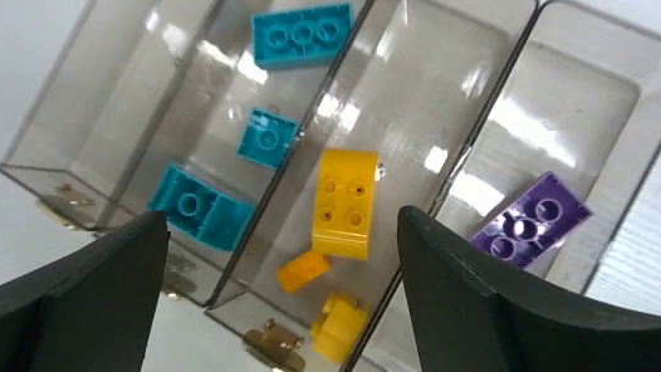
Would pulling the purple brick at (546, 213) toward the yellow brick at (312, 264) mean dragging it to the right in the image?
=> no
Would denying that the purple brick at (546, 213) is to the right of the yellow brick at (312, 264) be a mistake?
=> yes
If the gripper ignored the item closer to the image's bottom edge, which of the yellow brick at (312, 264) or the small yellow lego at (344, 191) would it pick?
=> the small yellow lego
